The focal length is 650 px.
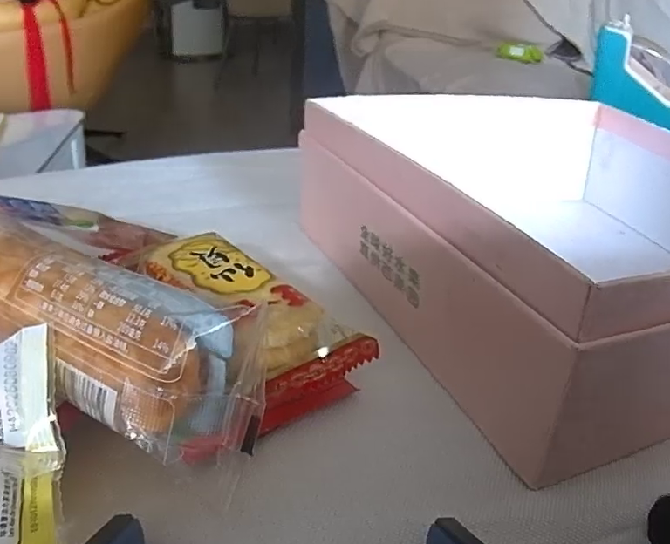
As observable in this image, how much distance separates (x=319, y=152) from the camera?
11.79 inches

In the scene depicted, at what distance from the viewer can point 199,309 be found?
0.172 metres

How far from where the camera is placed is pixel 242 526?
6.36 inches

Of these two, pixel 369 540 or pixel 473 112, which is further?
pixel 473 112

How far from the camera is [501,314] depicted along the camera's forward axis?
0.183m

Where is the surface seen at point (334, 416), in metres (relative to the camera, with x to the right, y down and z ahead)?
(0.000, 0.046, 0.206)

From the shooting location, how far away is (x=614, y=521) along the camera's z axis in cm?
16.9

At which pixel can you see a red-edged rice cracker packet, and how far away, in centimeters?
(270, 323), 19.4 centimeters

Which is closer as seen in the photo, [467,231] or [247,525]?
[247,525]

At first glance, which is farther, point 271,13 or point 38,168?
point 271,13

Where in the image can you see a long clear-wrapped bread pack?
(71,316)

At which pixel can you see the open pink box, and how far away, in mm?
(454, 289), 207 mm

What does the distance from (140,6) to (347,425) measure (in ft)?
6.066

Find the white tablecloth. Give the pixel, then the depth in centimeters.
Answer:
(352, 513), 16.9 centimeters

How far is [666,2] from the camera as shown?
1.338 m

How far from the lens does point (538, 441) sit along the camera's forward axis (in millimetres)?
173

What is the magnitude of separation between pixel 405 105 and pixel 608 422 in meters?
0.207

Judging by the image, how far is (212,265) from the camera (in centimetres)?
22.2

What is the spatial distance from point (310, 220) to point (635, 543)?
0.704ft

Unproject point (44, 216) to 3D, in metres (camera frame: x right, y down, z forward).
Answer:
(-0.108, -0.024, 0.230)

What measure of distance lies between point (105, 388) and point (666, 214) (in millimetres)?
321
